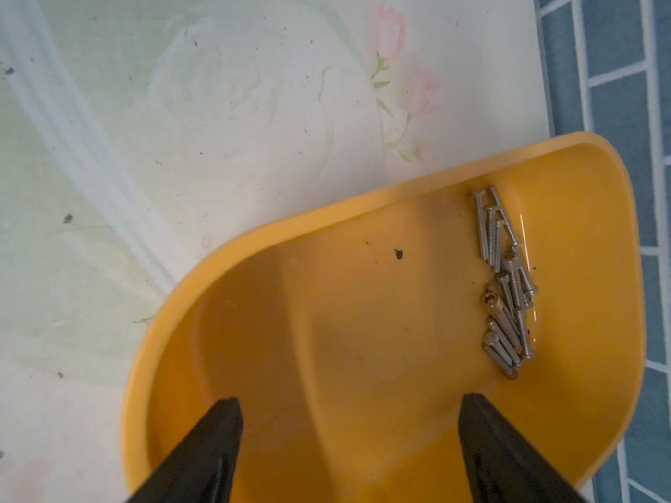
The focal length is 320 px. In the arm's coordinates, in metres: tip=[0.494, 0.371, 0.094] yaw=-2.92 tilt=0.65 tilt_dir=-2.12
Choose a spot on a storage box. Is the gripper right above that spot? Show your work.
Storage box: pixel (375, 350)
Going straight down, the gripper lands at: (272, 332)
Offset right in the picture ≈ 0.060 m
Offset up in the picture ≈ -0.019 m
Picture right, in the arm's axes = (cos(yaw), sin(yaw)) = (cos(-2.92), sin(-2.92)) = (-0.976, -0.220)
Picture up, in the arm's axes = (-sin(yaw), cos(yaw)) = (0.220, -0.976)
Move = offset right × picture right + offset up × picture up = 0.060 × (-0.976, -0.220) + (-0.019) × (0.220, -0.976) = (-0.063, 0.005) m
Target = tip + move = (0.494, 0.371) + (-0.063, 0.005) = (0.431, 0.376) m
Length of the move = √((-0.063)² + 0.005²) = 0.063 m
Lined up (within 0.02 m)? 0.063 ≥ 0.02, so no
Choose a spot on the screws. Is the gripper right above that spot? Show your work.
Screws: pixel (506, 285)
Going straight down, the gripper lands at: (272, 332)
Offset right in the picture ≈ 0.159 m
Offset up in the picture ≈ 0.011 m
Picture right, in the arm's axes = (cos(yaw), sin(yaw)) = (cos(-2.92), sin(-2.92)) = (-0.976, -0.220)
Picture up, in the arm's axes = (-sin(yaw), cos(yaw)) = (0.220, -0.976)
Move = offset right × picture right + offset up × picture up = 0.159 × (-0.976, -0.220) + 0.011 × (0.220, -0.976) = (-0.153, -0.046) m
Target = tip + move = (0.494, 0.371) + (-0.153, -0.046) = (0.341, 0.325) m
Length of the move = √((-0.153)² + (-0.046)²) = 0.160 m
Lined up (within 0.02 m)? 0.160 ≥ 0.02, so no
